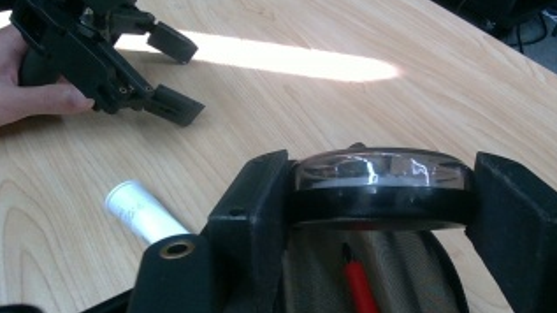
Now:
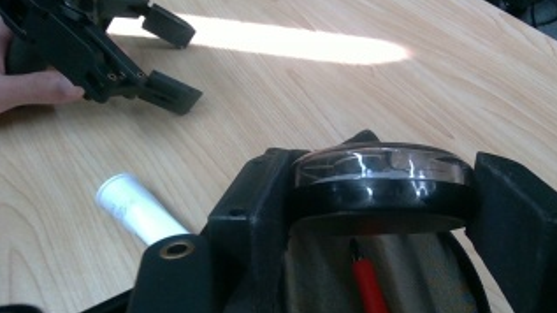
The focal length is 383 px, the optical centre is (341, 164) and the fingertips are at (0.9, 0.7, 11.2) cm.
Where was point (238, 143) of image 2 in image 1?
[237, 153]
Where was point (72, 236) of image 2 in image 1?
[81, 239]
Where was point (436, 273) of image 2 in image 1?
[421, 274]
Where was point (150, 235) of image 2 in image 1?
[155, 238]
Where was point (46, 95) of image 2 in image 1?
[57, 106]
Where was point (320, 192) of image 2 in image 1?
[320, 196]
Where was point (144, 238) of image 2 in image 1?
[150, 241]
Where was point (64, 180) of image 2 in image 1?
[72, 186]
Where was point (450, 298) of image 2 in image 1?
[434, 297]
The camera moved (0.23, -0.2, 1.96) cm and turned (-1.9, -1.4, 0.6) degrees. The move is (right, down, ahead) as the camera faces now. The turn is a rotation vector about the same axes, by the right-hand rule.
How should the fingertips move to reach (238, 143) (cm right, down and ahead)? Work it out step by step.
Same point in image 1: (237, 153)
Lens distortion: small
With the camera's turn undone = (237, 153) rotated by (1.9, 1.4, -0.6) degrees = (247, 141)
Disparity in x = 247 - 238 = 9 px, too small to triangulate
Depth ~ 28.2 cm
Right of the camera = (x - centre x) * depth / focal length = (238 - 341) * 28.2 / 383 = -7.6 cm
Down from the camera = (y - centre y) * depth / focal length = (143 - 164) * 28.2 / 383 = -1.5 cm
Offset = (right, down, depth) - fingertips = (-7.6, -1.5, 28.2) - (0.9, 0.7, 11.2) = (-8.5, -2.2, 17.0) cm
If I closed now, would that point be between the fingertips? no
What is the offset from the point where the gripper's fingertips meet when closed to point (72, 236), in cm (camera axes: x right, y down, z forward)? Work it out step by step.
Same point in image 1: (81, 239)
Lens distortion: small
With the camera's turn undone = (81, 239) rotated by (1.9, 1.4, -0.6) degrees = (97, 227)
Disparity in x = 97 - 72 = 25 px
Pixels from centre = 97 - 341 = -244 px
Depth = (focal length * move right - pixels from centre * move ahead) / disparity = (383 * 0.23 - (-244) * 1.96) / 25 = (88.09 - (-478.24)) / 25 = 566.33 / 25 = 22.7 cm
Right of the camera = (x - centre x) * depth / focal length = (72 - 341) * 22.7 / 383 = -15.9 cm
Down from the camera = (y - centre y) * depth / focal length = (236 - 164) * 22.7 / 383 = 4.3 cm
Offset = (right, down, depth) - fingertips = (-15.9, 4.3, 22.7) - (0.9, 0.7, 11.2) = (-16.8, 3.6, 11.5) cm
If I closed now, would that point be between the fingertips? no
